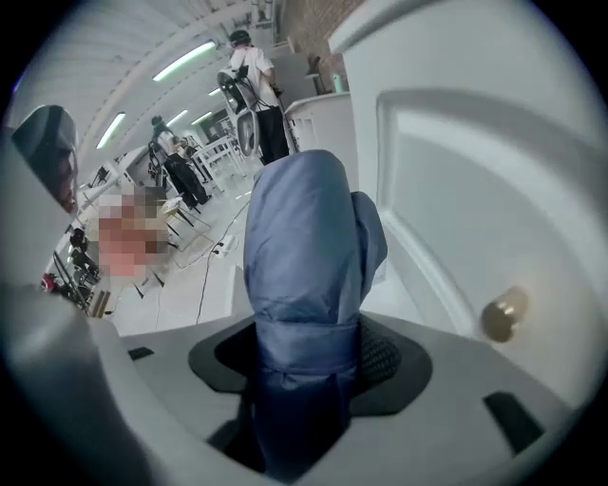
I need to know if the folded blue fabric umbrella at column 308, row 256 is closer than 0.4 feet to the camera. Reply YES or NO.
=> YES
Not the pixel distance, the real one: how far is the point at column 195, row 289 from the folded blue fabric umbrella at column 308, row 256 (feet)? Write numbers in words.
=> five feet
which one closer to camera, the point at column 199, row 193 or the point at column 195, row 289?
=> the point at column 195, row 289
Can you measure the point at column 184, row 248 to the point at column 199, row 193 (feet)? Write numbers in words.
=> four feet
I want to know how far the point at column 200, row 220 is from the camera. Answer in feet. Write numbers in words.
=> six feet
